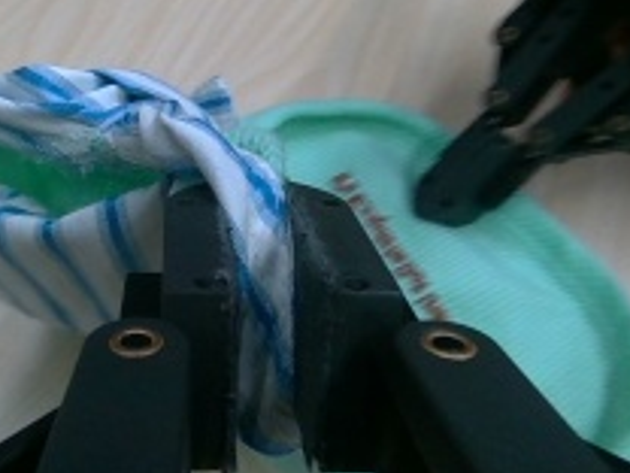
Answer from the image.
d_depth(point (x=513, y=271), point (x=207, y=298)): 17 centimetres.
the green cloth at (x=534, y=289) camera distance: 25 centimetres.
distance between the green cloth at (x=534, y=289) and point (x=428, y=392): 19 centimetres.
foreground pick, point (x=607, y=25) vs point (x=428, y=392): Point (x=428, y=392).
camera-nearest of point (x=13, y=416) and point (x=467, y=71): Point (x=13, y=416).
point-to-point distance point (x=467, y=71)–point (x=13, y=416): 24 centimetres.
